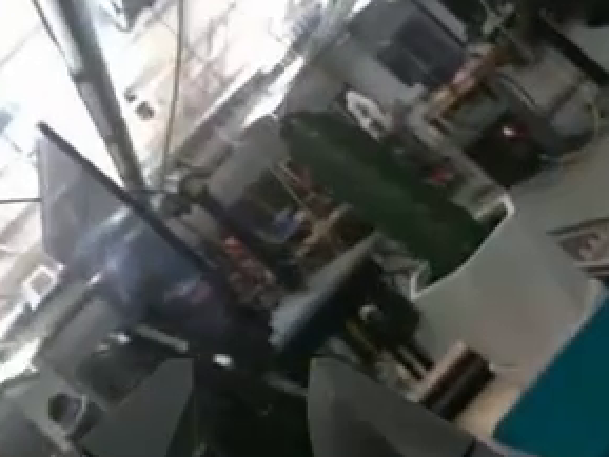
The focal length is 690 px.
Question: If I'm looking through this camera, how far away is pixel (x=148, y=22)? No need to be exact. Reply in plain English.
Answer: Relative to the camera, pixel (x=148, y=22) sits at a depth of 3.84 metres.

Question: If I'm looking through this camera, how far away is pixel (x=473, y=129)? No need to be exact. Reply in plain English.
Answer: Relative to the camera, pixel (x=473, y=129) sits at a depth of 4.62 metres.

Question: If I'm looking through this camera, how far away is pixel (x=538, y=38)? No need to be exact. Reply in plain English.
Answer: Relative to the camera, pixel (x=538, y=38) sits at a depth of 4.51 metres.

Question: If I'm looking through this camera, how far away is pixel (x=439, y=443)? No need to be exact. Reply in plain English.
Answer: Relative to the camera, pixel (x=439, y=443) sits at a depth of 0.08 metres.

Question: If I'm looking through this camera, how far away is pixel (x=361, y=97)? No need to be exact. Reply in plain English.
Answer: Relative to the camera, pixel (x=361, y=97) sits at a depth of 4.64 metres.

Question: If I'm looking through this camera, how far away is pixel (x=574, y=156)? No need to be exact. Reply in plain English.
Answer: Relative to the camera, pixel (x=574, y=156) sits at a depth of 4.55 metres.

